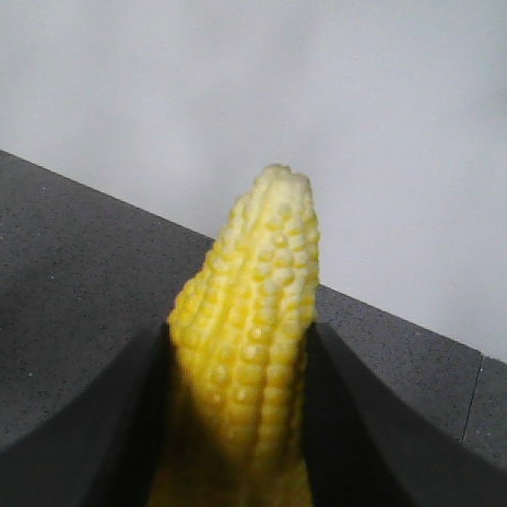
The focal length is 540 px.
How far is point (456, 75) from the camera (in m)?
0.386
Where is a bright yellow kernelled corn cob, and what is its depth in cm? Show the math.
Location: (242, 316)
Edges: (170, 334), (303, 338)
Apparent size = sqrt((303 - 170)**2 + (338 - 334)**2) = 133 px
True size ~ 2.7 cm
Depth = focal length * true size / apparent size = 540 * 2.7 / 133 = 11.0 cm
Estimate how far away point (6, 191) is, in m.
0.681
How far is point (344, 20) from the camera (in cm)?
40.5
